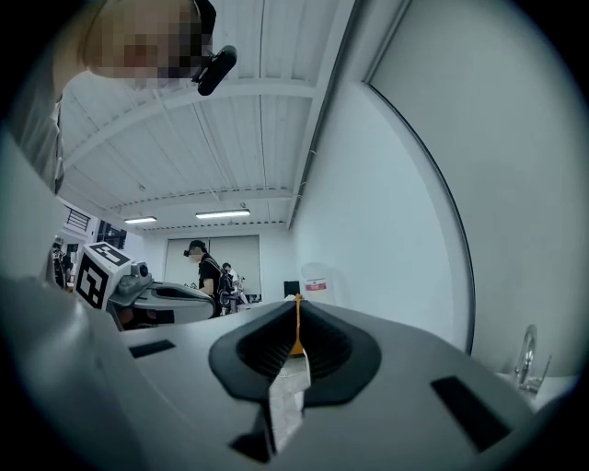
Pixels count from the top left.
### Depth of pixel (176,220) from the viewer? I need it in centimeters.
Roughly 363.8 cm

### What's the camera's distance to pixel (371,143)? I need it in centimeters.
Roughly 68.1 cm

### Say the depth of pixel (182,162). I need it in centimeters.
Roughly 168.0 cm

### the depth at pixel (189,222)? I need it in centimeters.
Roughly 390.2 cm

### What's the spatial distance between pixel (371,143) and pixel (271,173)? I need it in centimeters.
Roughly 191.0 cm

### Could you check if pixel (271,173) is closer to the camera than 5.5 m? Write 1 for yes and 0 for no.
1

